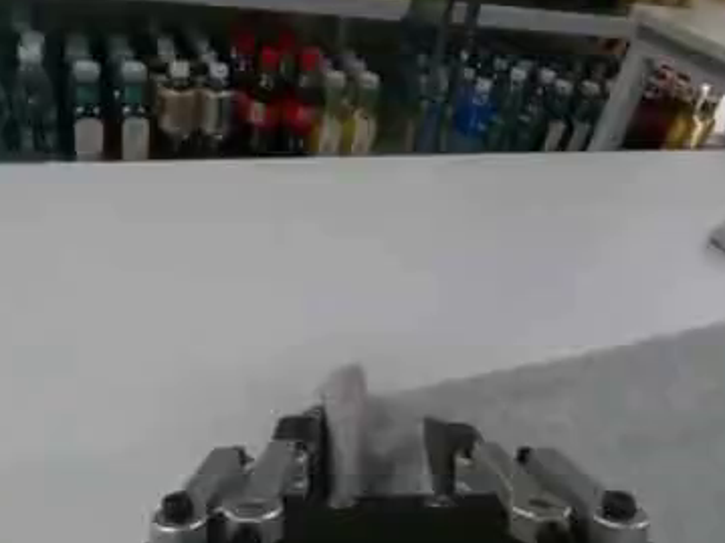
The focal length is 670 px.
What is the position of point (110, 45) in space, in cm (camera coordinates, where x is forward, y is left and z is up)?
(112.2, 43.4, 38.8)

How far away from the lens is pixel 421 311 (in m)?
0.304

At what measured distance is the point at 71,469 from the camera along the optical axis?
20.0 centimetres

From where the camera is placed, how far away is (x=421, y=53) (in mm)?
1228

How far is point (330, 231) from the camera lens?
34.7 centimetres

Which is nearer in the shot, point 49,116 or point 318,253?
point 318,253

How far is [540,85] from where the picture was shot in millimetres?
1438

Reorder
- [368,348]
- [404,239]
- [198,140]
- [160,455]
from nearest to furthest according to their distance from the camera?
1. [160,455]
2. [368,348]
3. [404,239]
4. [198,140]

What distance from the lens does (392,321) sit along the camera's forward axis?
29.4 cm

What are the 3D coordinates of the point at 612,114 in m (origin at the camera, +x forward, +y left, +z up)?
(1.345, -0.497, 0.314)

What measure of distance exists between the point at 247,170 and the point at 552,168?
22.4cm

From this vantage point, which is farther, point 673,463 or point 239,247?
point 239,247

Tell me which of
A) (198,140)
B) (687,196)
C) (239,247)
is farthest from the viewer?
(198,140)

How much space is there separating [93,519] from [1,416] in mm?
51

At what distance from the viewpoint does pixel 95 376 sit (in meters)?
0.232

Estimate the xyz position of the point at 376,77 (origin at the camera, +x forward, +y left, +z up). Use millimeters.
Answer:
(1321, -26, 383)

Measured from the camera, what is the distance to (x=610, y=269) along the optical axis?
37.3cm

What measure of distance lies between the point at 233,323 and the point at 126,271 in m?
0.055

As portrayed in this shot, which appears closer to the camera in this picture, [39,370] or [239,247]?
[39,370]

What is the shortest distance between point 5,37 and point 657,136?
4.812 ft

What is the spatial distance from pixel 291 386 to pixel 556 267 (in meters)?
0.179

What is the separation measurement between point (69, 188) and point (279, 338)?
146 millimetres

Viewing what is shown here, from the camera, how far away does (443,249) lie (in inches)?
13.96
